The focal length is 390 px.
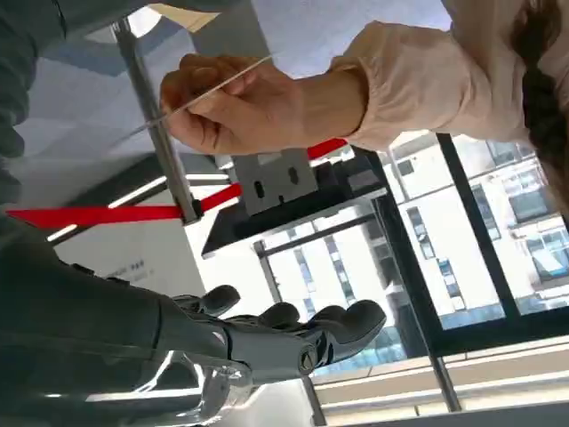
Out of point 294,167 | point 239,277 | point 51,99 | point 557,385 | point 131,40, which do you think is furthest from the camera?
point 239,277

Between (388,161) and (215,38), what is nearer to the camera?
(215,38)

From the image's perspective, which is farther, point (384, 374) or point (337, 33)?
point (384, 374)

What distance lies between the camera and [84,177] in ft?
9.424

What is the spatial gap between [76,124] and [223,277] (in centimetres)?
149.3

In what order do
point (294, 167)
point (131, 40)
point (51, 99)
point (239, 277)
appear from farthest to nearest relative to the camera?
point (239, 277) > point (51, 99) > point (131, 40) > point (294, 167)

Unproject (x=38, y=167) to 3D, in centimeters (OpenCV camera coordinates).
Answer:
(-155.8, -29.0, 240.6)

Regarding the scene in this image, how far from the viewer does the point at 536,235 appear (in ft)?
8.569

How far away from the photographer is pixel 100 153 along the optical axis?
2.561m

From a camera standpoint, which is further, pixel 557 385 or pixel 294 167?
pixel 557 385

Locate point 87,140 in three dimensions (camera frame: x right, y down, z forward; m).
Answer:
(-1.203, -0.442, 2.330)

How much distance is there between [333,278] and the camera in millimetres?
3312

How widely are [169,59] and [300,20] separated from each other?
675 mm

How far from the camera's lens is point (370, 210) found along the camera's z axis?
3198 millimetres

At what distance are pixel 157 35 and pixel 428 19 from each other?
169.2cm

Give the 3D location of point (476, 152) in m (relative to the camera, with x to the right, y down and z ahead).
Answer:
(1.391, -0.442, 2.799)

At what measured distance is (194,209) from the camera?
1.315 meters

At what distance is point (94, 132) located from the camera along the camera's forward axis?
2.249 meters

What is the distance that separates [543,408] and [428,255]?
1143 mm

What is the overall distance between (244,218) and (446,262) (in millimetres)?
2264

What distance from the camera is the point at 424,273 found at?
2872mm

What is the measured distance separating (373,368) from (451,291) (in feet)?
3.167

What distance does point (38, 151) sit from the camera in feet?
7.246
